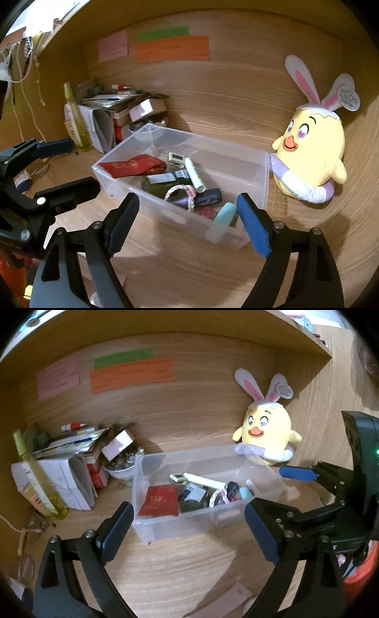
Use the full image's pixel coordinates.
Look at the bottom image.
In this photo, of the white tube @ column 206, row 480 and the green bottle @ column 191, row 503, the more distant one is the white tube.
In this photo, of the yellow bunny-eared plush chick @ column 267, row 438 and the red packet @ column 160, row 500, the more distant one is the yellow bunny-eared plush chick.
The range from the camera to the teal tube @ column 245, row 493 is 28.8 cm.
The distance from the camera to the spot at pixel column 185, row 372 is 31.0 cm.
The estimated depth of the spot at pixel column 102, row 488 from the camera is 31.2 cm.
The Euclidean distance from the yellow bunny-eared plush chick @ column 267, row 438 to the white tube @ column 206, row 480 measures 18.6 cm.
